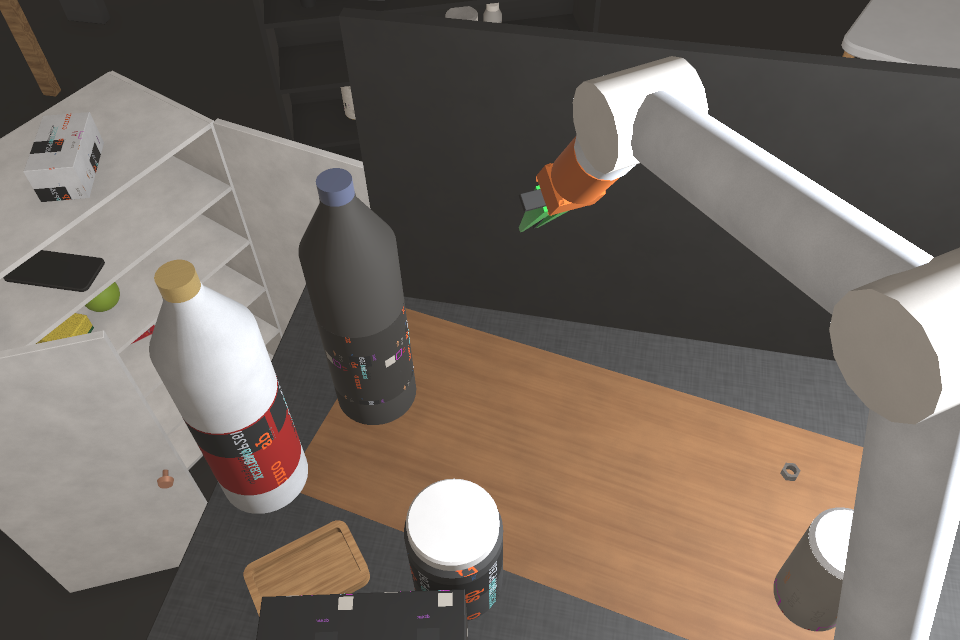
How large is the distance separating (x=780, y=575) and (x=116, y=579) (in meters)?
1.41

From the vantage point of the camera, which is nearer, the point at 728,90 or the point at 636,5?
the point at 728,90

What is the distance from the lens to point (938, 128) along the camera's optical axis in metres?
0.98

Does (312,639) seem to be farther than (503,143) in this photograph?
No

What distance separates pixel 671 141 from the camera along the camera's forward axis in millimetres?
542

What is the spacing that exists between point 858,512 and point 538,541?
387 mm

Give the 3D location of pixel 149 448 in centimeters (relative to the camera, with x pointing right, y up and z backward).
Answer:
(-55.1, -21.4, -137.7)

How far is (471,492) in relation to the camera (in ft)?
2.29

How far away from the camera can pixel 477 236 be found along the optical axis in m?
1.28

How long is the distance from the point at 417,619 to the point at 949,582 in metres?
0.50

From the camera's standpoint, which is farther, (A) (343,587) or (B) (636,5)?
(B) (636,5)

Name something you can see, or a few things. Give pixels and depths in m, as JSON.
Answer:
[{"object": "bottle", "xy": [226, 391], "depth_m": 0.671}, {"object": "nut", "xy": [787, 474], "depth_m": 0.840}]

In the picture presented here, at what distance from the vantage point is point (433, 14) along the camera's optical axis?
6.578ft

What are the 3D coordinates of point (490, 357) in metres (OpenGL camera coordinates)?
(0.012, -0.043, -0.950)

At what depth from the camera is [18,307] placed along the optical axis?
1.38 metres

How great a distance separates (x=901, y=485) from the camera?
43.1 cm

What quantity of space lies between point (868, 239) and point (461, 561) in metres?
0.40

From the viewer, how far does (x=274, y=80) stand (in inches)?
73.57
